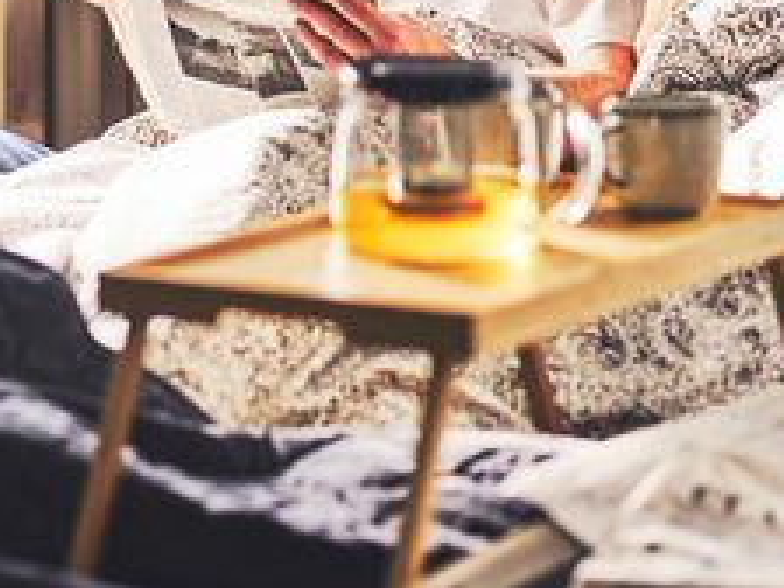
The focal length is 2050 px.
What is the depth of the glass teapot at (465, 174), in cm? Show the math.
Edge pixels: (330, 162), (603, 162)
Physical size ≈ 15.8 cm
Size in pixels = 603 - 330 = 273 px
Depth = focal length × physical size / size in pixels = 2050 × 15.8 / 273 = 118.6 cm
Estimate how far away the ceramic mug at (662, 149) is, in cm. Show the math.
Edge pixels: (663, 94), (663, 221)
Physical size ≈ 8.3 cm
Size in pixels = 221 - 94 = 127 px
Depth = focal length × physical size / size in pixels = 2050 × 8.3 / 127 = 134.0 cm
